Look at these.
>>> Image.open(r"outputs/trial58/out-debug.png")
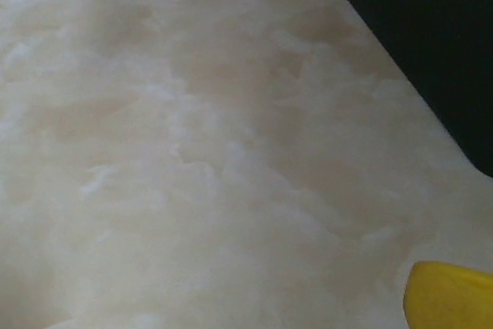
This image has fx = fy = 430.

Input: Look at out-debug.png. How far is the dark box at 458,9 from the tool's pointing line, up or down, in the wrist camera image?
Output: 3.3 cm up in the wrist view.
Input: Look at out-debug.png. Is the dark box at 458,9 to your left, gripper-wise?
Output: no
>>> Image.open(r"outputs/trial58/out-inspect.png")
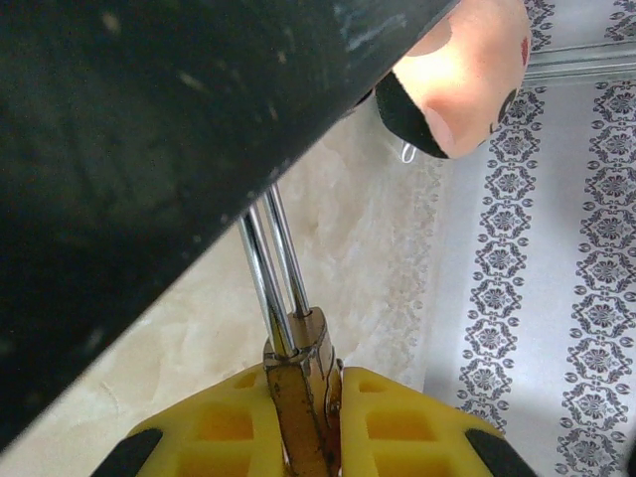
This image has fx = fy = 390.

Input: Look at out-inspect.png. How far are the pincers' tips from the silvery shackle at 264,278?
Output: approx 3.7 cm
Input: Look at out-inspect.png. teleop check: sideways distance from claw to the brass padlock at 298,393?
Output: 0.5 cm left or so.
